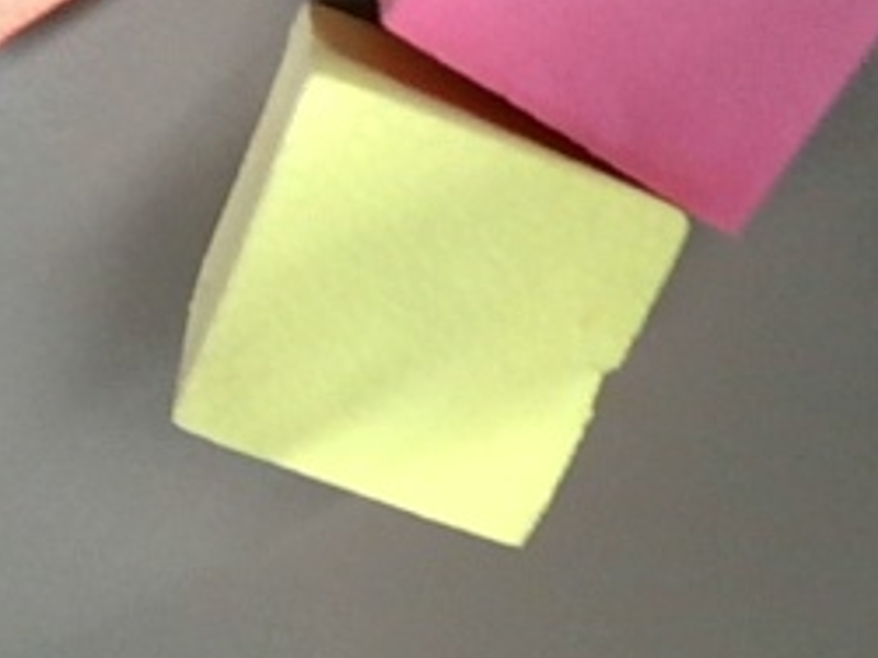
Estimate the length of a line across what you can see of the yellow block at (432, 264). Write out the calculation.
True size ≈ 6.1 cm
Edges: (339, 483), (500, 107)
Apparent size = sqrt((500 - 339)^2 + (483 - 107)^2) = 409 px
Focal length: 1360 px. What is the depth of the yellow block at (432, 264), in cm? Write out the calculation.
Depth = focal length * true size / apparent size = 1360 * 6.1 / 409 = 20.3 cm
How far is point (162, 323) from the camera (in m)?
0.264
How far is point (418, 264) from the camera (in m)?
0.194
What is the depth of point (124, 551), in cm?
28.2
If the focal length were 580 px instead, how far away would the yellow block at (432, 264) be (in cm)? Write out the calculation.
Depth = focal length * true size / apparent size = 580 * 6.1 / 409 = 8.7 cm
